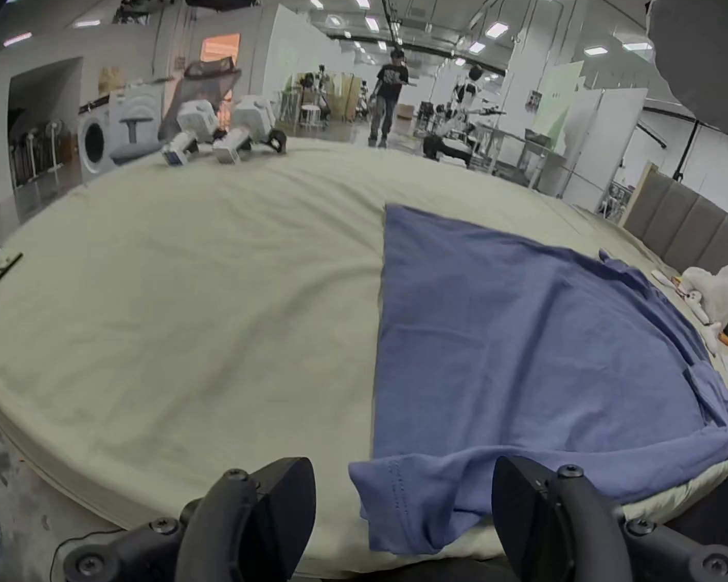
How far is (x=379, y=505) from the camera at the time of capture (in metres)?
0.113

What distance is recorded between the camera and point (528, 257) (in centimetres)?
39.3

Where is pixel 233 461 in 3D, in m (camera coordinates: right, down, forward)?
(-0.074, 0.089, 0.131)

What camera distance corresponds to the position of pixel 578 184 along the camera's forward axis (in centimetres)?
261.0

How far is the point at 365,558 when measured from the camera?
0.101 meters

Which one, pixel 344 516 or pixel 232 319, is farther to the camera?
pixel 232 319

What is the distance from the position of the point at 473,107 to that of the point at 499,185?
336.5 centimetres

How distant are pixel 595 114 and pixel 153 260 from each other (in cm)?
404.8

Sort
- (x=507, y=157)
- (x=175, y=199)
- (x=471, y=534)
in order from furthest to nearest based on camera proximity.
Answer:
1. (x=507, y=157)
2. (x=175, y=199)
3. (x=471, y=534)

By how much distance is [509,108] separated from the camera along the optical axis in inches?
174.42

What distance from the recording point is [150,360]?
0.574 ft

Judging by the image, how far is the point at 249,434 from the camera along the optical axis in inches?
5.76

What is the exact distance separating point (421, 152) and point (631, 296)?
166.72 inches

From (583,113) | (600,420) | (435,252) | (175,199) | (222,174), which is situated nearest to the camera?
(600,420)

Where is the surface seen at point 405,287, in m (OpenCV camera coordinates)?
(0.039, -0.004, 0.274)

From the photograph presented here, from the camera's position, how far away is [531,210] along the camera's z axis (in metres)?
0.692

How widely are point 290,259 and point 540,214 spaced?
71.0 cm

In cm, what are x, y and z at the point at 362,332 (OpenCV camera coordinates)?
(-0.1, 3.2, 22.5)

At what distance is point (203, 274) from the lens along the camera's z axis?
26.4 centimetres

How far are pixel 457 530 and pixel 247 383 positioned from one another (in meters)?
0.152

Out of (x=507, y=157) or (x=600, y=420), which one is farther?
(x=507, y=157)

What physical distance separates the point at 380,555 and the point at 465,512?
53 mm

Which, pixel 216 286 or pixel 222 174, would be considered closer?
pixel 216 286
